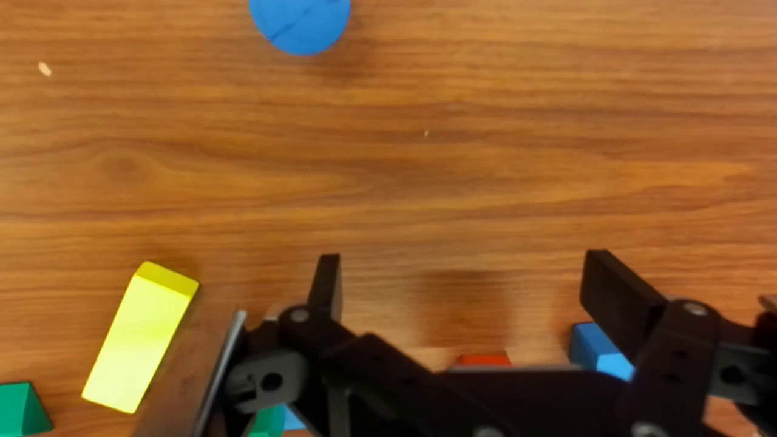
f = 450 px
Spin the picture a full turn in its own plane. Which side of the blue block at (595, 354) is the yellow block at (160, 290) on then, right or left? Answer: left
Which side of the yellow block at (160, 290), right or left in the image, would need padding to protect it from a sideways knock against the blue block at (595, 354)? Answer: right
